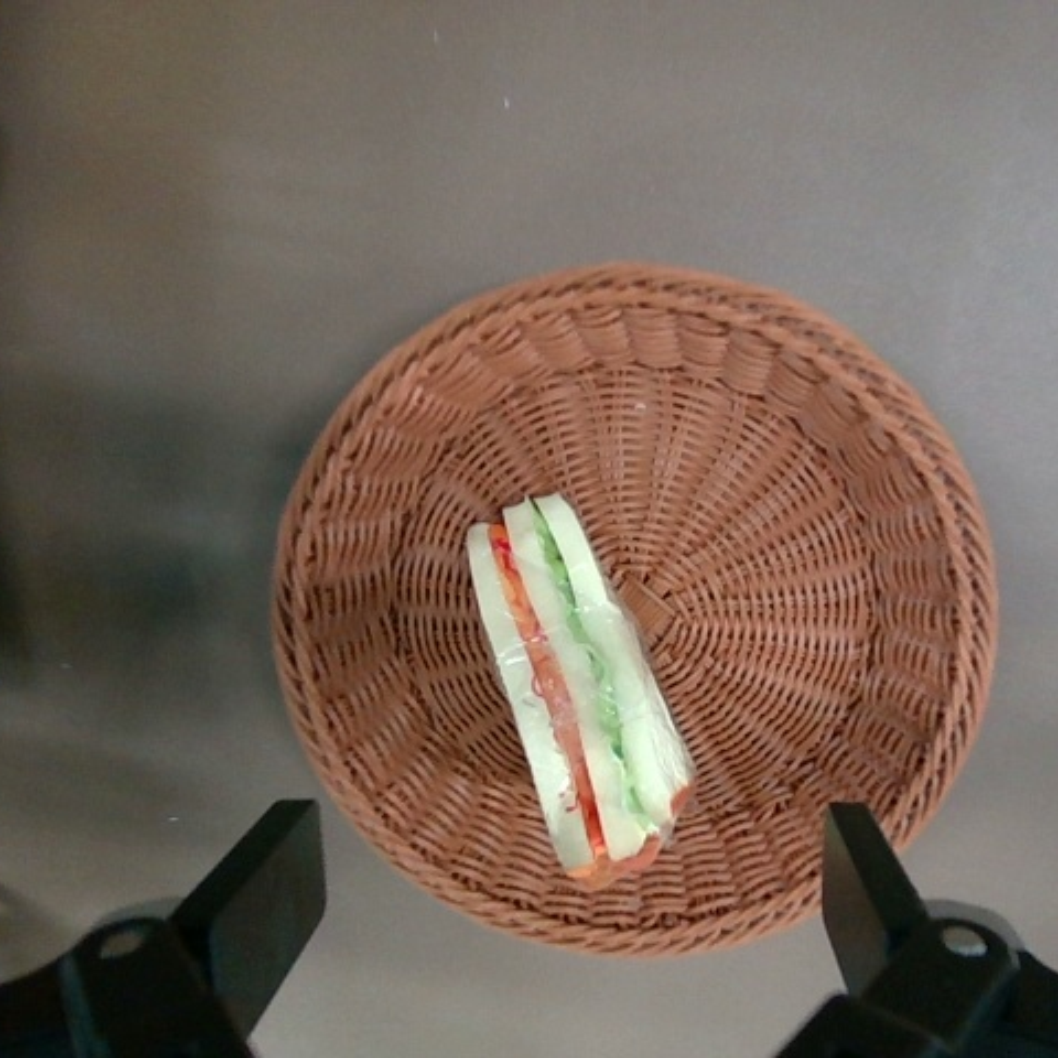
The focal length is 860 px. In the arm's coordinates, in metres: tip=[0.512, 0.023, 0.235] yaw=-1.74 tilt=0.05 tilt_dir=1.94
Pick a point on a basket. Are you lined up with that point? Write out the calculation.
Basket: pixel (858, 441)
Spot straight below the gripper: (632, 565)
Gap right in the image ≈ 0.093 m
Gap up in the image ≈ 0.055 m
Image right, in the arm's axes = (cos(yaw), sin(yaw)) = (cos(-1.74), sin(-1.74)) = (-0.168, -0.986)
Image up, in the arm's axes = (-sin(yaw), cos(yaw)) = (0.986, -0.168)
Move = gap right * image right + gap up * image up = 0.093 * (-0.168, -0.986) + 0.055 * (0.986, -0.168) = (0.039, -0.101) m
Goal = tip + move = (0.512, 0.023) + (0.039, -0.101) = (0.551, -0.078) m
Distance to move = sqrt(0.039^2 + (-0.101)^2) = 0.108 m
Lined up (within 0.02 m)? 0.108 >= 0.02, so no
